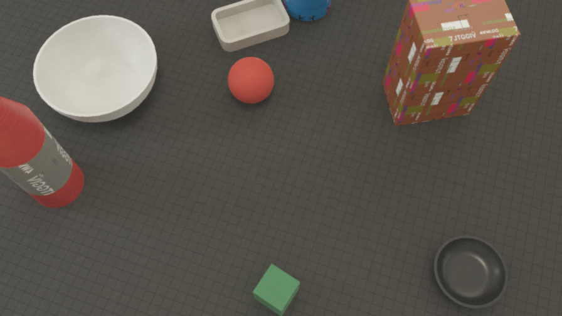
Query: Hey, which is nearer the camera, the block located at 276,289 or the ball located at 251,79?
Result: block
Query: Hey, which is nearer the camera, the spot at pixel 453,254 or the bowl located at 96,68?
Result: spot at pixel 453,254
Query: Hey, which is nearer the camera, the spot at pixel 328,4 or the spot at pixel 453,69?
Result: spot at pixel 453,69
Query: Hey, which is nearer the camera, the spot at pixel 450,284 or the spot at pixel 210,53?
Result: spot at pixel 450,284
Query: Hey, which is nearer the camera, the tray located at 249,23 or the spot at pixel 466,204?
Result: spot at pixel 466,204
Query: Let me know the depth of the spot at pixel 72,63. Answer in mm. Digits only.
Result: 682
